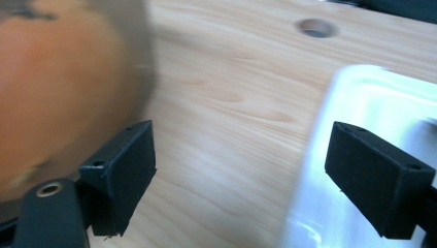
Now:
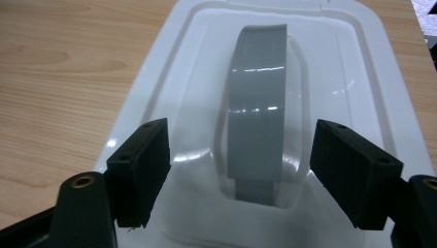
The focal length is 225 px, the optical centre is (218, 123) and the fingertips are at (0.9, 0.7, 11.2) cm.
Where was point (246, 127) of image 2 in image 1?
out of view
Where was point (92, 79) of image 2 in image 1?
[264, 125]
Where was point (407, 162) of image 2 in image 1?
out of view
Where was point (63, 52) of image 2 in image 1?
[237, 93]
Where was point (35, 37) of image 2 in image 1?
[212, 75]
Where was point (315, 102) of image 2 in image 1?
out of view
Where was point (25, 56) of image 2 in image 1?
[206, 89]
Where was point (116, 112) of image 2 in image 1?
[295, 164]
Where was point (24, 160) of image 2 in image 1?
[218, 186]
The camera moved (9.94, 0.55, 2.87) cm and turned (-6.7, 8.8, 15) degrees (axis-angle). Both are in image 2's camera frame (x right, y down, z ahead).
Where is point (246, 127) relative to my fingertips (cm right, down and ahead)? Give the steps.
Match in image 1: out of view, so can't triangulate
Depth by eye ≈ 9.9 cm
Right of the camera = (x - centre x) · depth / focal length = (246 - 218) · 9.9 / 225 = 1.2 cm
Down from the camera = (y - centre y) · depth / focal length = (127 - 123) · 9.9 / 225 = 0.2 cm
Offset = (right, down, depth) - fingertips = (1.2, 0.2, 9.9) - (0.9, 0.7, 11.2) = (0.3, -0.5, -1.3) cm
If I closed now, would that point be between the fingertips? yes
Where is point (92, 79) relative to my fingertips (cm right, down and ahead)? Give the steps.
Match in image 1: (264, 125)
Lens distortion: small
Without the rotation = (264, 125) rotated by (6.7, -8.8, -15) degrees = (225, 92)
Shift in x = 225 - 92 = 133 px
Pixels from centre = 225 - 218 = 7 px
Depth = (focal length · move right - pixels from centre · move ahead) / shift = (225 · 9.94 - 7 · 2.87) / 133 = (2236.5 - 20.09) / 133 = 2216.41 / 133 = 16.7 cm
Right of the camera = (x - centre x) · depth / focal length = (92 - 218) · 16.7 / 225 = -9.4 cm
Down from the camera = (y - centre y) · depth / focal length = (79 - 123) · 16.7 / 225 = -3.3 cm
Offset = (right, down, depth) - fingertips = (-9.4, -3.3, 16.7) - (0.9, 0.7, 11.2) = (-10.3, -4.0, 5.5) cm
If I closed now, would that point be between the fingertips? no
